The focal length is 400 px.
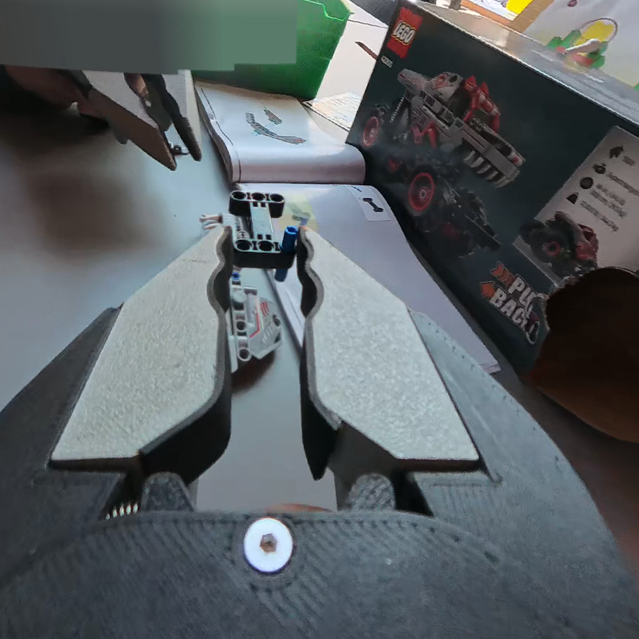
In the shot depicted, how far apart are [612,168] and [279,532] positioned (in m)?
0.24

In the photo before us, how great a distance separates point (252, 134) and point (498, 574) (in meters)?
0.37

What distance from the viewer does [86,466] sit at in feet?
0.20

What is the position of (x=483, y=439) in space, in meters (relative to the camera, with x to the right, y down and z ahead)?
(0.026, 0.019, 0.074)

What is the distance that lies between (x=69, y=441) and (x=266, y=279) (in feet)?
0.66

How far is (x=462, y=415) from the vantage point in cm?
7.8

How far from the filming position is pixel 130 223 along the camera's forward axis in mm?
248

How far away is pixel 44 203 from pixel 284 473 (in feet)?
0.73

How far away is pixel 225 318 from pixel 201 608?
0.06 m

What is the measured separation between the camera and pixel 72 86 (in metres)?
0.26

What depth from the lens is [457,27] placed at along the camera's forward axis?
26.4 cm

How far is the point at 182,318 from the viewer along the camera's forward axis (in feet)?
0.29

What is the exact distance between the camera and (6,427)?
0.06 metres

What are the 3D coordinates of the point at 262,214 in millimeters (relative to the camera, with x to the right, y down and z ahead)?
(-24, -43, 154)

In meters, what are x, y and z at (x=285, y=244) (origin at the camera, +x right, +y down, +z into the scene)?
(-0.014, -0.027, 0.140)

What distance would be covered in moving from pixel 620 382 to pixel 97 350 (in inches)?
12.37

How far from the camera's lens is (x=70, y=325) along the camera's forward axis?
19.1 centimetres

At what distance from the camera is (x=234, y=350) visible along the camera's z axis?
0.20 m
